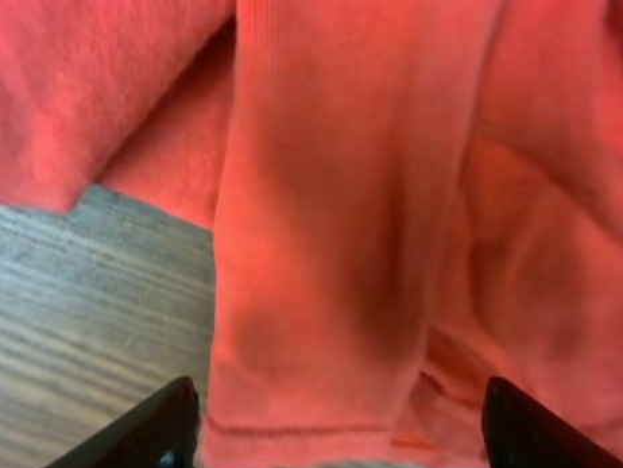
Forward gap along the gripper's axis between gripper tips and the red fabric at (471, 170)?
3.8 cm
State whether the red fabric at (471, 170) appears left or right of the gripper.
right
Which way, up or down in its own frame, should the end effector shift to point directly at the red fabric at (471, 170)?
up
